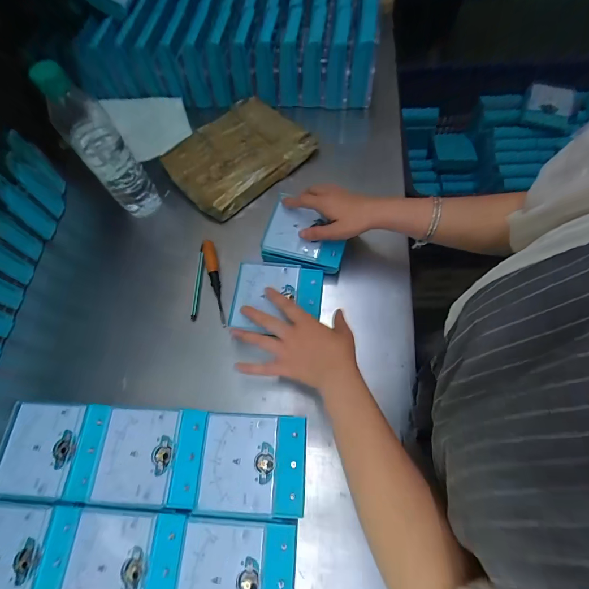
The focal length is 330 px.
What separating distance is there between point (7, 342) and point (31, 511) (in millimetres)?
244

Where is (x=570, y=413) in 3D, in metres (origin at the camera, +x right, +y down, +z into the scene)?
(0.124, 0.054, 0.148)

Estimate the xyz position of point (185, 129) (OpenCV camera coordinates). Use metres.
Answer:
(-0.210, -0.316, 0.631)

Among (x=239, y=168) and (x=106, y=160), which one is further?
(x=239, y=168)

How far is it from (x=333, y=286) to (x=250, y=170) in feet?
0.770

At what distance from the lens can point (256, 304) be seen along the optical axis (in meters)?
0.432

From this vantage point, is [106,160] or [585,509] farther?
[106,160]

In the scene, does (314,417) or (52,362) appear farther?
(52,362)

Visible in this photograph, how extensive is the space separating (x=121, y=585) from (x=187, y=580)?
0.215 ft

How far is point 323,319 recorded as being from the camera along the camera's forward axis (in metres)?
0.461

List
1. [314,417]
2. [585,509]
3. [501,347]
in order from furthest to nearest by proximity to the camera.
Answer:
[314,417], [501,347], [585,509]

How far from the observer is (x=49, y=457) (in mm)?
369

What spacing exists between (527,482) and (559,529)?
0.019m

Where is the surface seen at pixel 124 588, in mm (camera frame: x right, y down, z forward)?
(-165, 284, 318)

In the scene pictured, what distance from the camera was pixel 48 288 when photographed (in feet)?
1.758

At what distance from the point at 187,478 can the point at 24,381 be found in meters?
0.317

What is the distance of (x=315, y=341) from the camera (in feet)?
1.202

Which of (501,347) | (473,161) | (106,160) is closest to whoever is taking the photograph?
(501,347)

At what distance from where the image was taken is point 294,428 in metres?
0.371

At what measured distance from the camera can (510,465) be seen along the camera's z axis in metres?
0.158

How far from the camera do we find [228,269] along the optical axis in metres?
0.485

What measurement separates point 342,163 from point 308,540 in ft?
2.352

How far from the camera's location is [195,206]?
0.541m
